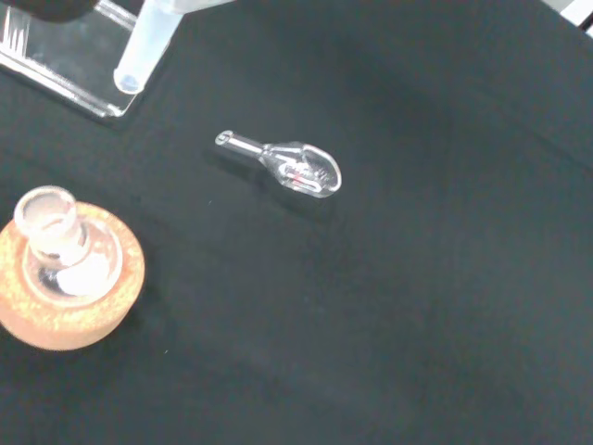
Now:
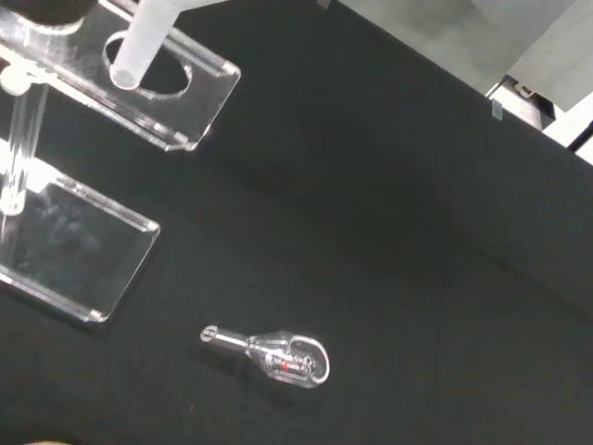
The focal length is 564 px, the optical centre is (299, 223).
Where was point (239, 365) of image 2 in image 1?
[254, 173]
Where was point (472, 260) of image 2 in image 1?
[478, 108]
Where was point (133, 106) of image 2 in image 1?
out of view
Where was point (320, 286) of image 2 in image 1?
[330, 114]
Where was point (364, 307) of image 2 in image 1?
[373, 137]
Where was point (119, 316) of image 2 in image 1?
[135, 115]
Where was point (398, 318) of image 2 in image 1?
[406, 151]
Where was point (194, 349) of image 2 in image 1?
[210, 154]
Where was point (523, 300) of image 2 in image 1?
[527, 150]
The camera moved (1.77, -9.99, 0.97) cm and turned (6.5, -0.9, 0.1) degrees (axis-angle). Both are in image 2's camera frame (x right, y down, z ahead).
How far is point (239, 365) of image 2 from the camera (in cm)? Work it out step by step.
Same point in image 1: (254, 173)
Lens distortion: small
Without the rotation = (254, 173) rotated by (-6.5, 0.9, -0.1) degrees = (263, 237)
Disparity in y = 237 - 365 = -128 px
Pixels from centre = 237 - 223 = 14 px
Depth = (focal length × move down - pixels from centre × move ahead) / disparity = (564 × (-9.99) - 14 × 0.97) / (-128) = (-5634.36 - 13.58) / (-128) = -5647.94 / (-128) = 44.1 cm
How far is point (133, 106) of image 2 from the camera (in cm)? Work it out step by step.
Same point in image 1: out of view, so can't triangulate
Depth by eye ≈ 28.3 cm
